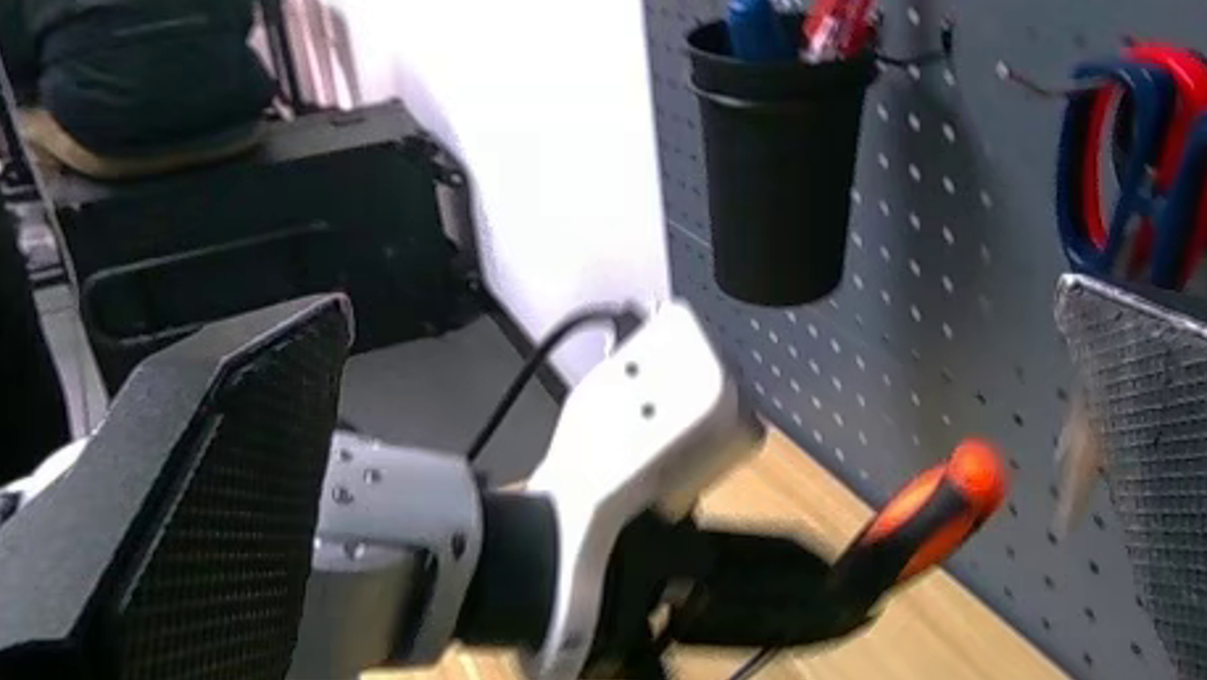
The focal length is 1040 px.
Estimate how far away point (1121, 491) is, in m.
0.096
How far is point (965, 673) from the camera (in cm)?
48.0
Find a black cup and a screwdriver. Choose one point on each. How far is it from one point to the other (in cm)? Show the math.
Black cup: pixel (778, 125), depth ≈ 42.2 cm
Screwdriver: pixel (944, 507), depth ≈ 32.7 cm
Difference in the image plane ≈ 13.8 cm
Depth difference = 42.2 − 32.7 = 9.5 cm
Distance = √(difference in the image plane² + depth difference²) = √(13.8² + 9.5²) = 16.8 cm
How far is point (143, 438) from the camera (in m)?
0.071
